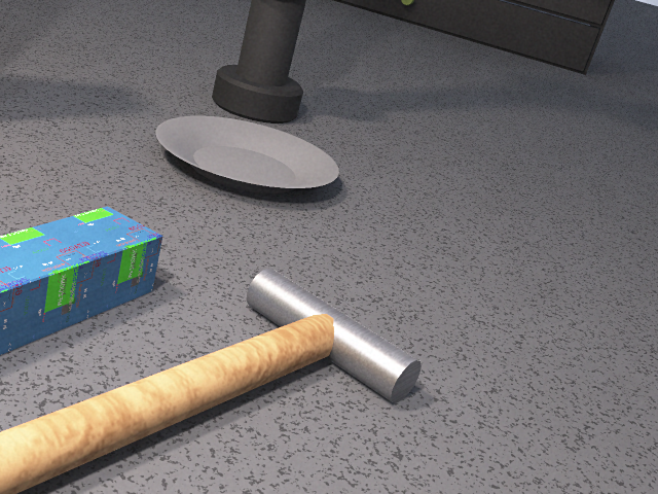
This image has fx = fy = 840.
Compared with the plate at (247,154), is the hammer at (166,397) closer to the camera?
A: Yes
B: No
A
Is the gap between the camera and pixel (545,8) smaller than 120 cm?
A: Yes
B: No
B
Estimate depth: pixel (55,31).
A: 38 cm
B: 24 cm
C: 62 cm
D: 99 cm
D
